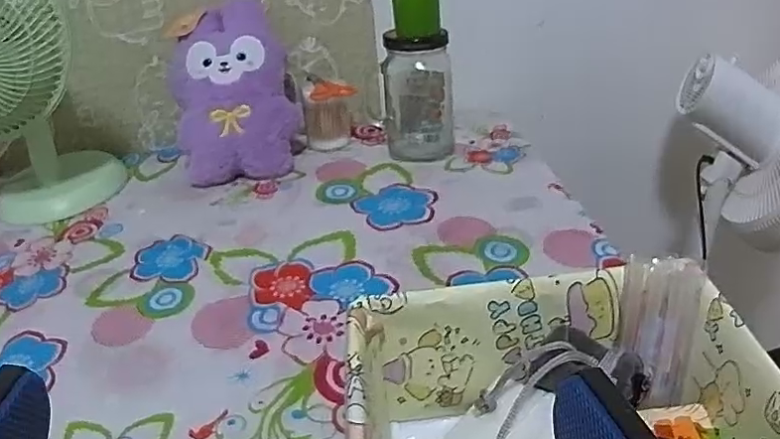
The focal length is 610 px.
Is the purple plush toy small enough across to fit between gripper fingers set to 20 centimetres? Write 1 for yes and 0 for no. 1
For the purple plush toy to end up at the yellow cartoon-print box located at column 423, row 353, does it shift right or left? right
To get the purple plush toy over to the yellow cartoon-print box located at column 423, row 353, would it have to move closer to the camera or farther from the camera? closer
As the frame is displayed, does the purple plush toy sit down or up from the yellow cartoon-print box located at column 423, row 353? up
